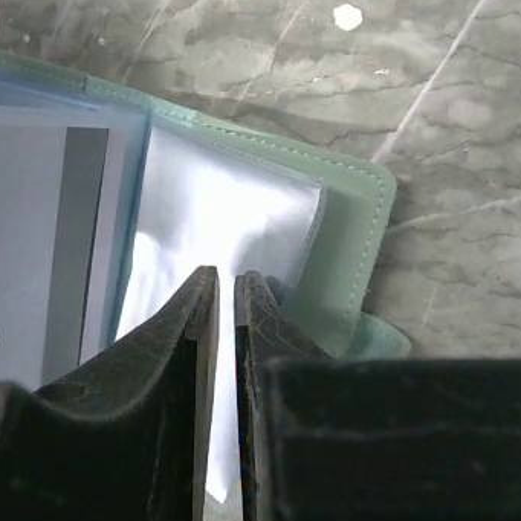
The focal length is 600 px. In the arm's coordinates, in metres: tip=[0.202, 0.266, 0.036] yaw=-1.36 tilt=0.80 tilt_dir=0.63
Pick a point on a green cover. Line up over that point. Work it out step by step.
Green cover: at (324, 306)
Spot straight below the gripper: (251, 268)
Offset right in the image ~ 0.017 m
Offset up in the image ~ -0.011 m
Image right, in the arm's axes = (cos(yaw), sin(yaw)) = (cos(-1.36), sin(-1.36)) = (0.209, -0.978)
Image up, in the arm's axes = (-sin(yaw), cos(yaw)) = (0.978, 0.209)
Move = offset right * image right + offset up * image up = 0.017 * (0.209, -0.978) + (-0.011) * (0.978, 0.209) = (-0.007, -0.019) m
New position = tip + move = (0.202, 0.266) + (-0.007, -0.019) = (0.195, 0.247) m
Length of the move = sqrt((-0.007)**2 + (-0.019)**2) = 0.02025 m
Lined up to begin with (within 0.02 m)? 0.02025 >= 0.02, so no
